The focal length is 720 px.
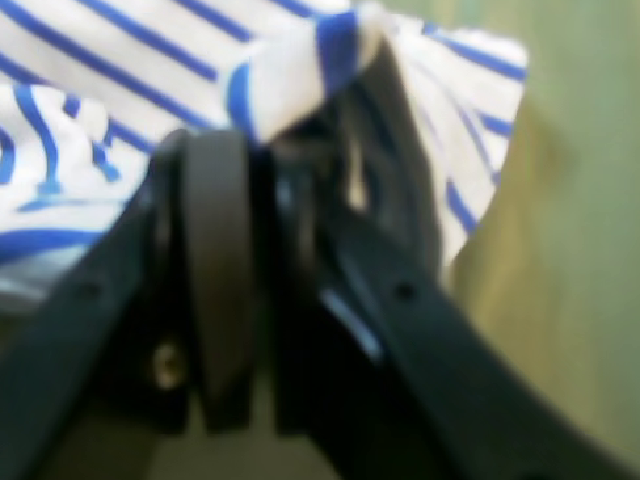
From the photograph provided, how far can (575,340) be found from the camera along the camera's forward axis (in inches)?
9.67

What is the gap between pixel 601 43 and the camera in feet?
0.91

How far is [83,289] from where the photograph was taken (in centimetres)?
8.4

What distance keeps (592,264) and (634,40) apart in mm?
88

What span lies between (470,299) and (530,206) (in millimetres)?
40

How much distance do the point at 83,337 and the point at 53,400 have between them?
1.0 cm

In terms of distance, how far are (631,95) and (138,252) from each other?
23.1 centimetres

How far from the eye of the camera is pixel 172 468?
23.4 centimetres

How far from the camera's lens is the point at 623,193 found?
259mm

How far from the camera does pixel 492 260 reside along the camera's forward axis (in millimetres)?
254

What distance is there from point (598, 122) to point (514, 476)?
9.11 inches

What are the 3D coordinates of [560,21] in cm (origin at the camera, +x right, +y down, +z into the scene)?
(8.9, -8.2, 27.9)

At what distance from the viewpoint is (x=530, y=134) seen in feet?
0.88

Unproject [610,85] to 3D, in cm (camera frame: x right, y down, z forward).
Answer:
(10.4, -5.6, 27.1)

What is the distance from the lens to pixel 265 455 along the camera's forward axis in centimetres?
23.5

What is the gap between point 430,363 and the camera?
2.91 inches

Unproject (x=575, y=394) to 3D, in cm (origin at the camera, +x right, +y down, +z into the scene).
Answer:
(8.1, 5.0, 24.1)
